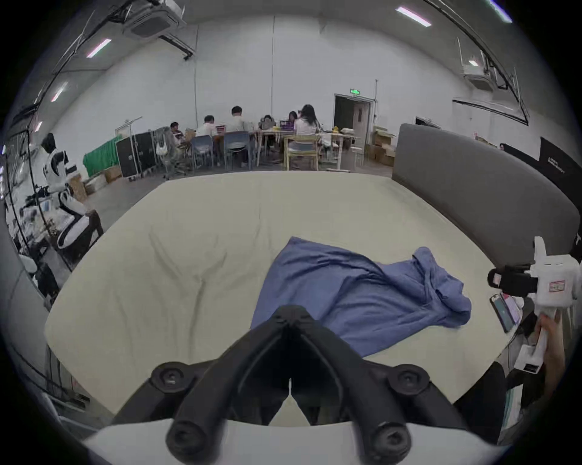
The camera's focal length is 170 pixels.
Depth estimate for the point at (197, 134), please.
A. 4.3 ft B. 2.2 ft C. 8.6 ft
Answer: C.
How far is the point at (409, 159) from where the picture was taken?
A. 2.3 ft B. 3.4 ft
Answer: B.
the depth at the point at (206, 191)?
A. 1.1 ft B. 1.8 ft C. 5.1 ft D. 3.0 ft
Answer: D.
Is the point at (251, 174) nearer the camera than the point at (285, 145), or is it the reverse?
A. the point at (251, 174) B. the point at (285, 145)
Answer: A.
